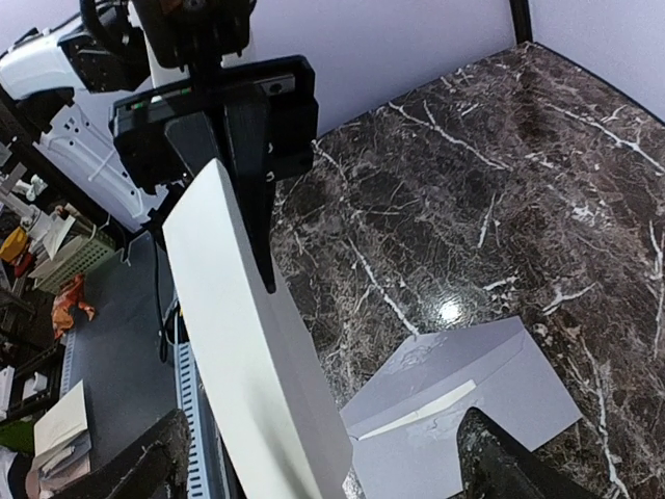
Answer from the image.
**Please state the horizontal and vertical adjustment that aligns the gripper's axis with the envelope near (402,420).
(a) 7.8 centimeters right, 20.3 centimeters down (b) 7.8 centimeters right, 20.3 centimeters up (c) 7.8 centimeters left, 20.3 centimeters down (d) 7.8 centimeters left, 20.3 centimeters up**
a

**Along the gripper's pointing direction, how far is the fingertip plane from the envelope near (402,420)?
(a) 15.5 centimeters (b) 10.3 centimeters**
a

